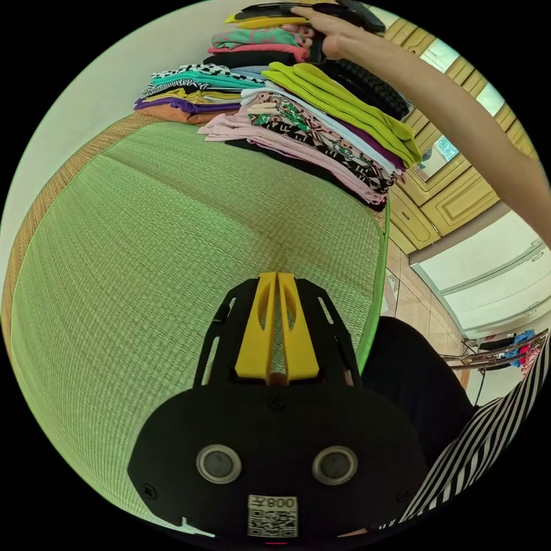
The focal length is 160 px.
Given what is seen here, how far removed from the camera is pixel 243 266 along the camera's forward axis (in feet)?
0.481

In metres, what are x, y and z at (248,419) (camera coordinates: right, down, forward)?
(-0.010, 0.046, 0.042)

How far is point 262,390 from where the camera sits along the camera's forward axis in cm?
5.1

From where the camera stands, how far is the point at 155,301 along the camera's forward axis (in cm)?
12.6

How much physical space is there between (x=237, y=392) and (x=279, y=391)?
0.015 m

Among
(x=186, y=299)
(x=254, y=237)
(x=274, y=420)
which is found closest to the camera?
(x=274, y=420)

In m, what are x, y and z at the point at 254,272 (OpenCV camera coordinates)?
(-0.021, -0.008, 0.148)

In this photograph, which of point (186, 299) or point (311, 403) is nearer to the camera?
point (311, 403)

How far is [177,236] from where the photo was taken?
138 millimetres

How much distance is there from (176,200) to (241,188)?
0.256 ft

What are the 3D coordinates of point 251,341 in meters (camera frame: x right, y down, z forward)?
(-0.013, 0.029, 0.074)

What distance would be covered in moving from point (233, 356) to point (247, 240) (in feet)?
0.378

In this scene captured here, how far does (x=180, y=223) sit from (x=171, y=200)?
3.9cm

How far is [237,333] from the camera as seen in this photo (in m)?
0.077

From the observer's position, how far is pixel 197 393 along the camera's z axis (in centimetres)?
4.8

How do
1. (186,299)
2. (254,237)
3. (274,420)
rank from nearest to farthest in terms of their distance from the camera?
(274,420), (186,299), (254,237)

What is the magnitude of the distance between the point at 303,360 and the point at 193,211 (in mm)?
171

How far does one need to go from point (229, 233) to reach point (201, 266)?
0.141 ft

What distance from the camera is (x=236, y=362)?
6.5cm

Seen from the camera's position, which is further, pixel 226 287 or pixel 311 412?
pixel 226 287

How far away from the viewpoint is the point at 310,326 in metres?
0.081

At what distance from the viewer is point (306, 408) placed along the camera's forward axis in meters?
0.045

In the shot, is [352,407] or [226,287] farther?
[226,287]
